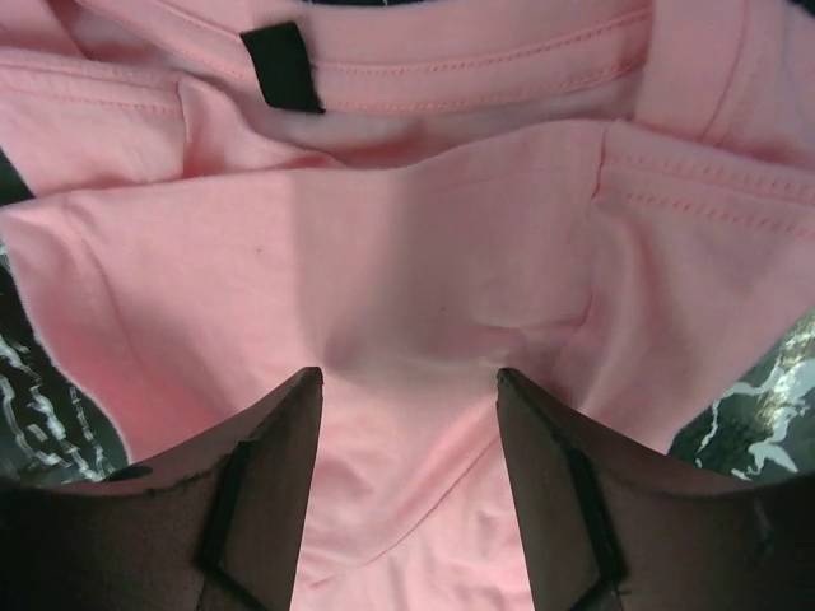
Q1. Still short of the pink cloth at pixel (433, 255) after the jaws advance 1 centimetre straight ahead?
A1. Yes

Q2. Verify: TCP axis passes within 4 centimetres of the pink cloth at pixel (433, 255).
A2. Yes

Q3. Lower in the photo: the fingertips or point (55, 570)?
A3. Point (55, 570)

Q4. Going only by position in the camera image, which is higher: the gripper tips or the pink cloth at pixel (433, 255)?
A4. The pink cloth at pixel (433, 255)

